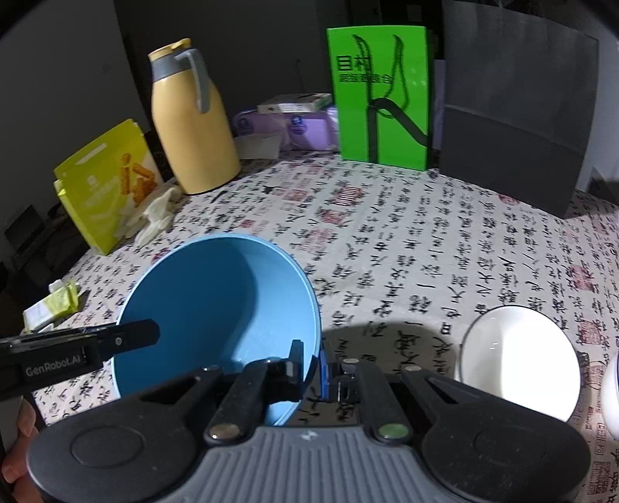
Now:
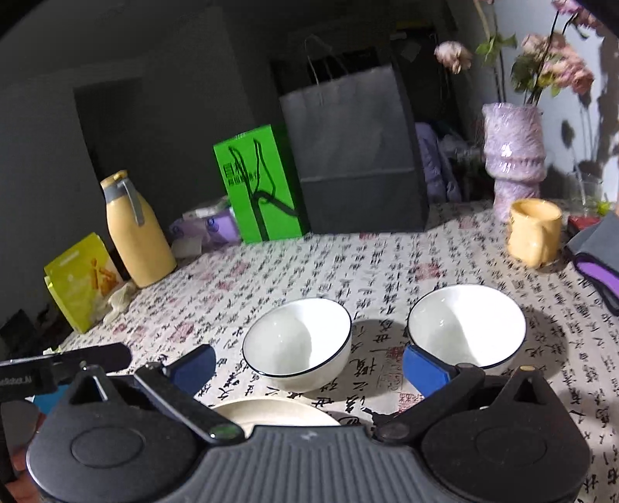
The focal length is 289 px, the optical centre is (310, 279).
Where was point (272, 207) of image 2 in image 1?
[395, 124]
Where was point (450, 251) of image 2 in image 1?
[594, 258]
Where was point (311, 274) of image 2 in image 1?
[460, 234]
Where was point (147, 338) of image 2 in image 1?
hidden
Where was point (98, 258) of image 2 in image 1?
[133, 152]
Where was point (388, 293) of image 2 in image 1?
[555, 297]
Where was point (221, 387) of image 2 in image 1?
hidden
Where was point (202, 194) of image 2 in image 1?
[246, 88]
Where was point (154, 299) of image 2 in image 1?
[215, 217]
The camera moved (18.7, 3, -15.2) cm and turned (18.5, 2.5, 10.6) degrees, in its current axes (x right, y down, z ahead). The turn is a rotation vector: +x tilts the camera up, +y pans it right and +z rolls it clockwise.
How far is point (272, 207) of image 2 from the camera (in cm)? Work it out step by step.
Match in image 1: (395, 124)
Lens distortion: too large to triangulate
Depth by eye ≈ 68.0 cm
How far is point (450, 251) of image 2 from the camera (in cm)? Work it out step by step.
Match in image 1: (594, 258)
Lens distortion: too large to triangulate
Depth by eye ≈ 46.4 cm
